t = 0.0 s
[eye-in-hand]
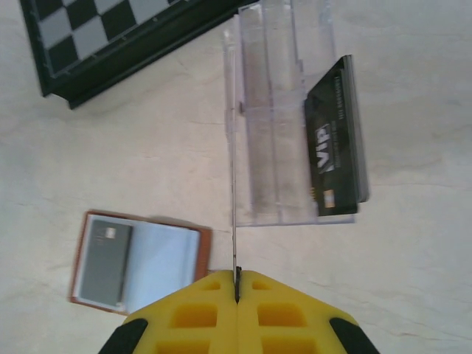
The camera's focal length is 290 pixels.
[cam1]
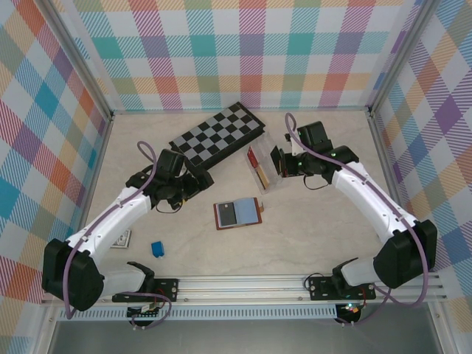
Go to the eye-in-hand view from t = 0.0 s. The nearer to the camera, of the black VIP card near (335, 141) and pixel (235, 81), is the black VIP card near (335, 141).
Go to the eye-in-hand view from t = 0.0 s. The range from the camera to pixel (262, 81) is 30.2cm.
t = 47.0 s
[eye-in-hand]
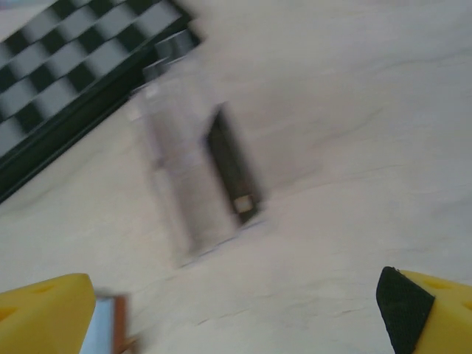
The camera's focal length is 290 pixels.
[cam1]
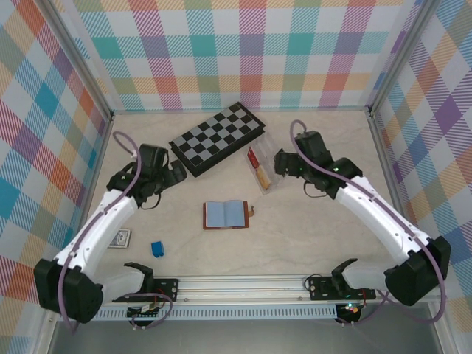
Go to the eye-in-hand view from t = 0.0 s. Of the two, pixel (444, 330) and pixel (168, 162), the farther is pixel (168, 162).
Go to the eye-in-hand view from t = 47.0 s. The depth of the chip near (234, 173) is 22.0cm.
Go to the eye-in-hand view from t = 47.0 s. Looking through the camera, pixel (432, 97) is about 31.9cm away.
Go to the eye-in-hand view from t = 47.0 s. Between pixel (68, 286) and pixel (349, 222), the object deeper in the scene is pixel (349, 222).
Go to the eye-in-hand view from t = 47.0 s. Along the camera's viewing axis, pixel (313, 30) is 36.8cm out.
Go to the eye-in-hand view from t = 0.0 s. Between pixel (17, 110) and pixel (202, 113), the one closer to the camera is pixel (202, 113).
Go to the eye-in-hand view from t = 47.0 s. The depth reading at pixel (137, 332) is 29.9cm.
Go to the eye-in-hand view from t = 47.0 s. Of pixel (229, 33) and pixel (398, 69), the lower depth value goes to pixel (398, 69).
